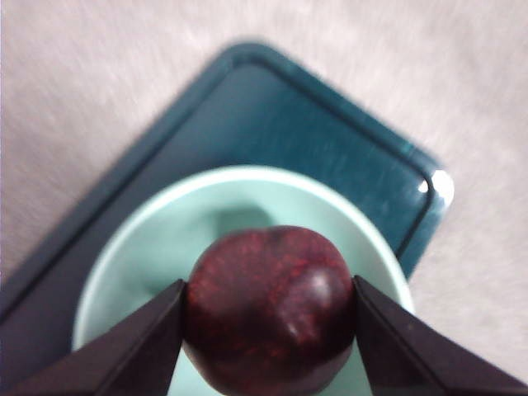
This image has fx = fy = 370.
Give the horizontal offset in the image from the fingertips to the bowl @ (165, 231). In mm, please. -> Left 45 millimetres.
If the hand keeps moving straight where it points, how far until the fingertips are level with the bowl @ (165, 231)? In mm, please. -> 38 millimetres.
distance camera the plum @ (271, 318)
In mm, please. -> 94 millimetres.
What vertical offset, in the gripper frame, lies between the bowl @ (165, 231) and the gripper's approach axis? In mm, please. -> Up 3 millimetres.
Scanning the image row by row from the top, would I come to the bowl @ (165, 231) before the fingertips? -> Yes.
